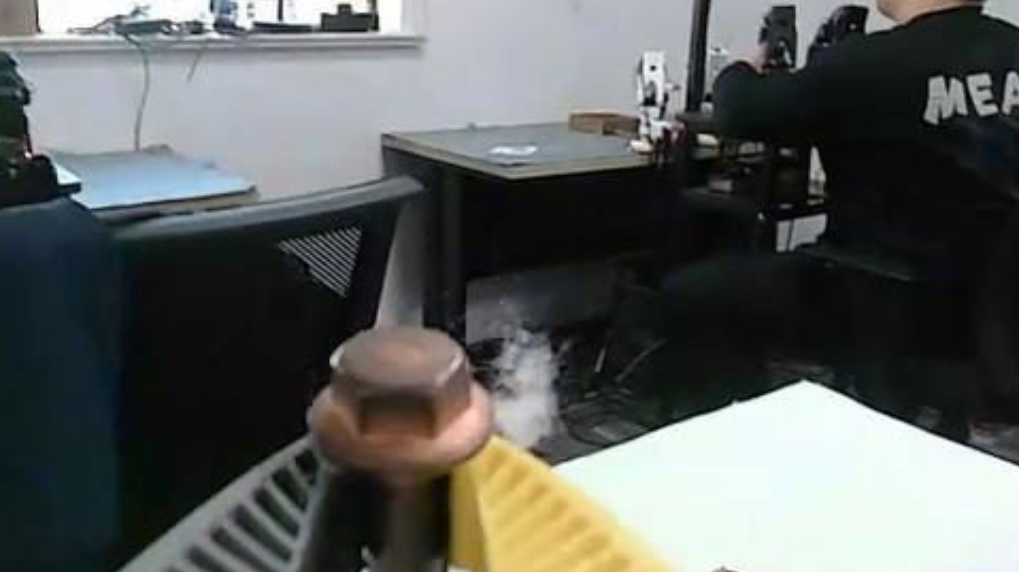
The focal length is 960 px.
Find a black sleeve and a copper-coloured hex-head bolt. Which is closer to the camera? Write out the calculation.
Black sleeve: pixel (820, 96), depth ≈ 179.3 cm
Copper-coloured hex-head bolt: pixel (403, 415), depth ≈ 11.0 cm
Compare the depths: 11.0 < 179.3
Closer: copper-coloured hex-head bolt
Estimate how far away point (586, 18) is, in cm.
290.2
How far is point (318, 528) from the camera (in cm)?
10.0
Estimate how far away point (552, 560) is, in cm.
9.4
